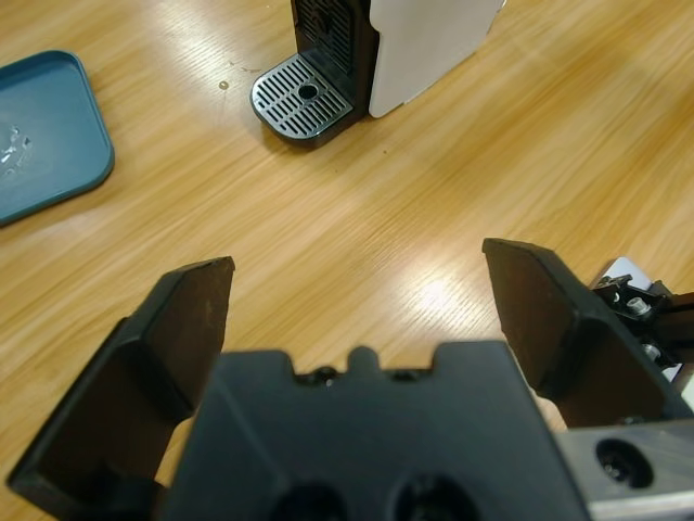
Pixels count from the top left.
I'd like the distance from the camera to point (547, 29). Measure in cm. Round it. Looks like 40cm.
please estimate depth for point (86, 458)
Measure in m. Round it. Looks like 0.06m.
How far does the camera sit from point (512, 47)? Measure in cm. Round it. The camera is 39cm from point (512, 47).
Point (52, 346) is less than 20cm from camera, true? No
